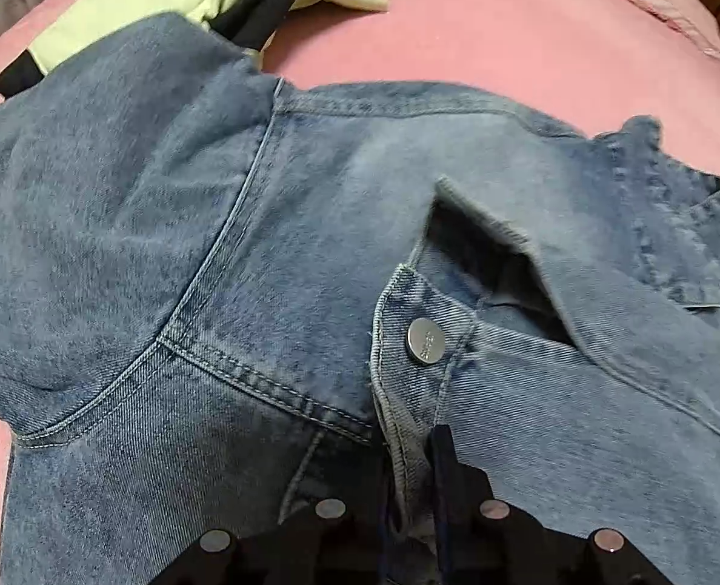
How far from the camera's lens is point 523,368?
0.441 ft

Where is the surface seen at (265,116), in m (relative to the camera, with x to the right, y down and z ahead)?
(-0.052, -0.096, 0.181)

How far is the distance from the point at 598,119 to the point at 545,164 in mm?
118

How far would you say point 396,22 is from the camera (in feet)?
0.81

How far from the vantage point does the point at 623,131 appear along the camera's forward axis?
0.676 feet

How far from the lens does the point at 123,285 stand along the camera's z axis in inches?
5.31

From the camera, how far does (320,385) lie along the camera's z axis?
122mm

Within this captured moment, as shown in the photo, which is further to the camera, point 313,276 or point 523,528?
point 313,276

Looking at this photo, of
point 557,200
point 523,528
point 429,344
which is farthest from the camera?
point 557,200

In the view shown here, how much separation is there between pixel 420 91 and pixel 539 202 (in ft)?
0.32

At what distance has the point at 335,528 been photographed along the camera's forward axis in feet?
0.23

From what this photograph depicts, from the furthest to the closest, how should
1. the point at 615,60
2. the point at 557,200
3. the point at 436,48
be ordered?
the point at 615,60
the point at 436,48
the point at 557,200

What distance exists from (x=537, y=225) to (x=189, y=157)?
0.17 meters

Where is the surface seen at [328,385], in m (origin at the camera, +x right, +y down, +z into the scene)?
(-0.011, 0.031, 0.122)

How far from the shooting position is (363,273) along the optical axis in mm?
143

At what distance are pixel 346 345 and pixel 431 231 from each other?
6.1 centimetres

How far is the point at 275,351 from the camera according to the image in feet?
0.42

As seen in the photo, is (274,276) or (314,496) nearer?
(314,496)

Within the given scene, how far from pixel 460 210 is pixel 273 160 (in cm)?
8.8

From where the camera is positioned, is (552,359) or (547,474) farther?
(552,359)

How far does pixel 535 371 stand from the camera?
134 mm

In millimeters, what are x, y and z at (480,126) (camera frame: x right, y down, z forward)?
(66, -98, 193)

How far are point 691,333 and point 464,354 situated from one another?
5.73 inches
